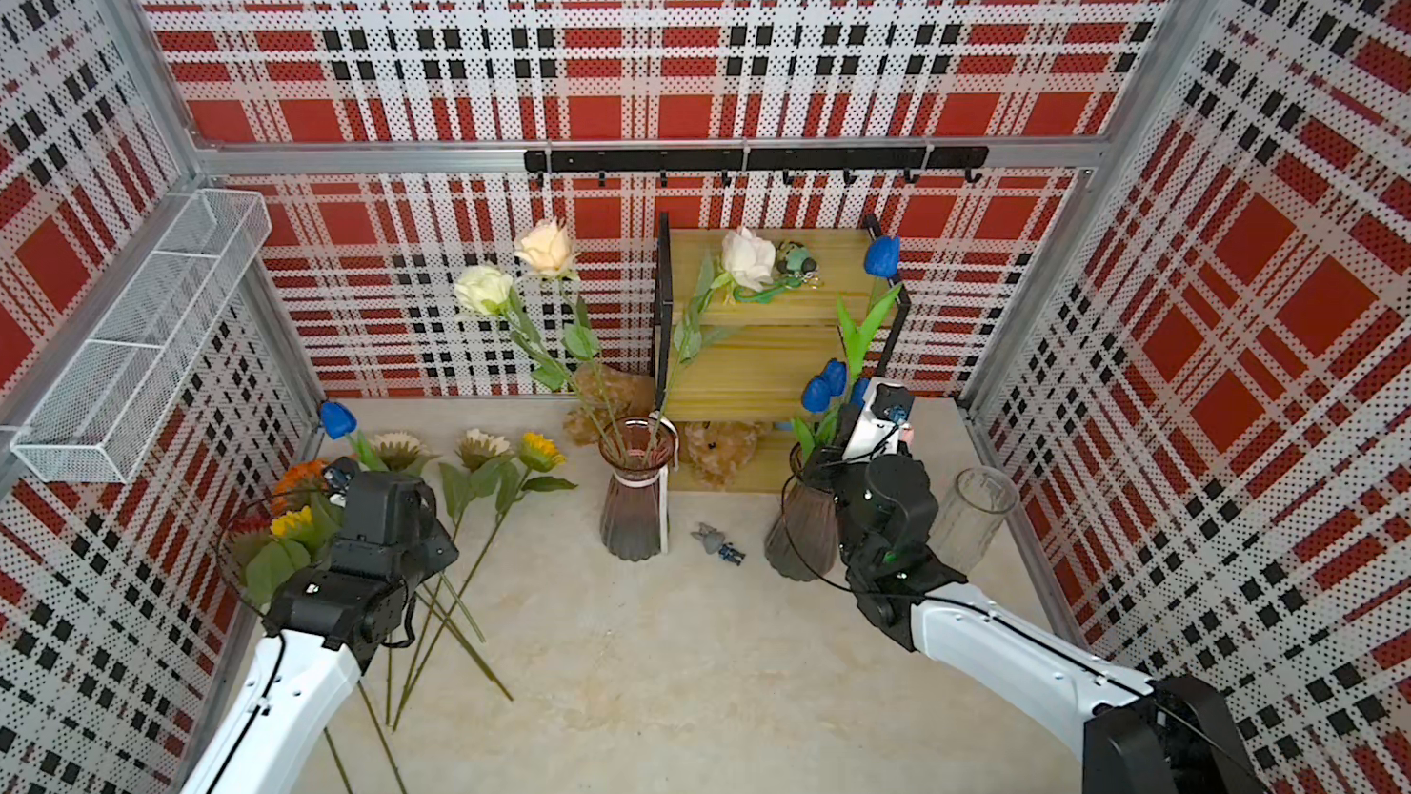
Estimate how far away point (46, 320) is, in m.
0.70
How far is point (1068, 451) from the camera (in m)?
1.04
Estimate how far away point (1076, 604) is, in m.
1.03
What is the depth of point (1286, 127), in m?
0.70
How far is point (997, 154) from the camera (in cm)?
91.1
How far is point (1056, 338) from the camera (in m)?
1.07
